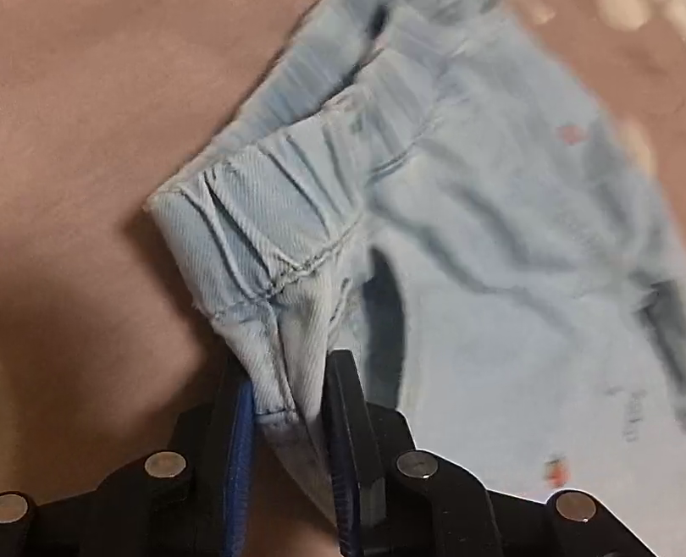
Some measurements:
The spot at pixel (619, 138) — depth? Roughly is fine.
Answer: 29 centimetres, roughly.
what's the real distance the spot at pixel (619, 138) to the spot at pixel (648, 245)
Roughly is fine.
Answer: Straight line: 7 centimetres.
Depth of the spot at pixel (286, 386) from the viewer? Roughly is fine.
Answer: Approximately 13 centimetres.
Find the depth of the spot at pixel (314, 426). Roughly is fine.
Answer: Approximately 13 centimetres.
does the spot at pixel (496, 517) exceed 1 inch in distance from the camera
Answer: Yes
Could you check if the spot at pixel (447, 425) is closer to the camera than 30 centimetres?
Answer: Yes
